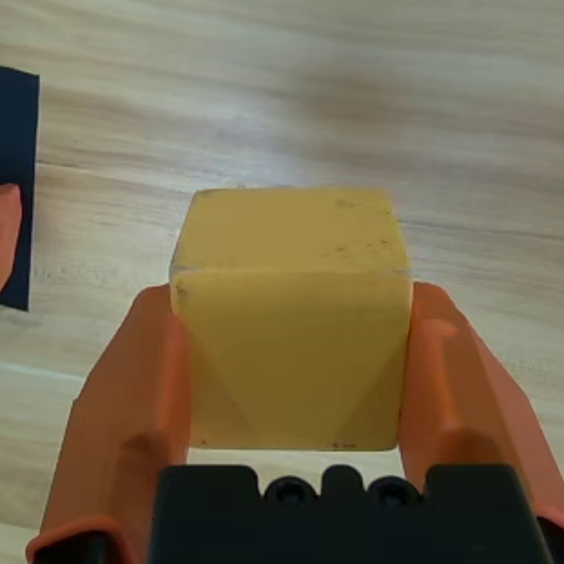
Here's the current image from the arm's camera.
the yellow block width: 4.0 cm
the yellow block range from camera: 12.2 cm
